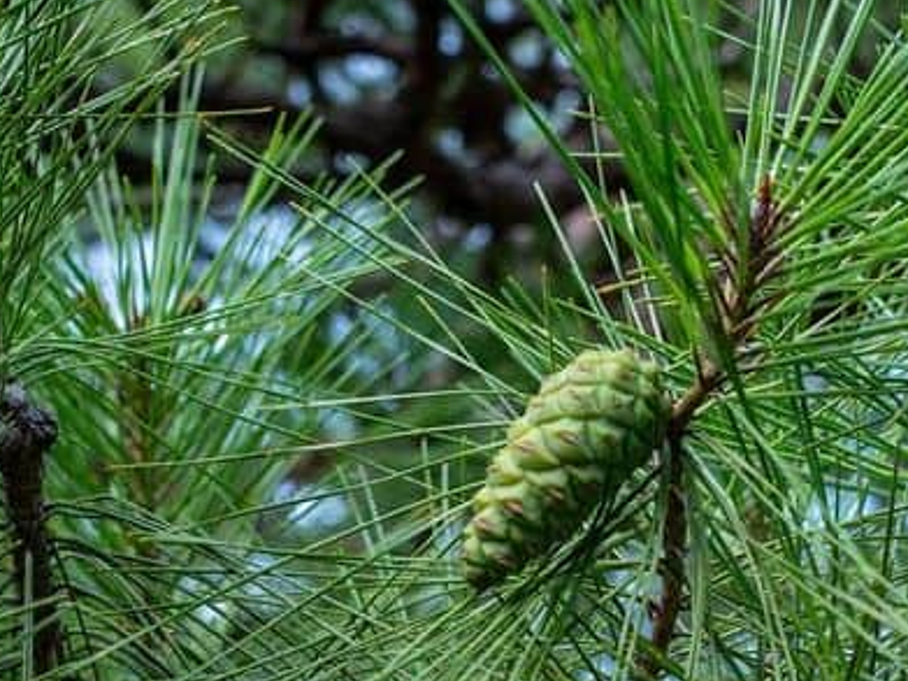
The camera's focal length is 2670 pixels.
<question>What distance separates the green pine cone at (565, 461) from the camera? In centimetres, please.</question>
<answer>Close to 55.7 cm.</answer>
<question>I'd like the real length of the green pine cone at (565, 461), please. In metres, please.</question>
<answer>It comes to about 0.059 m.</answer>
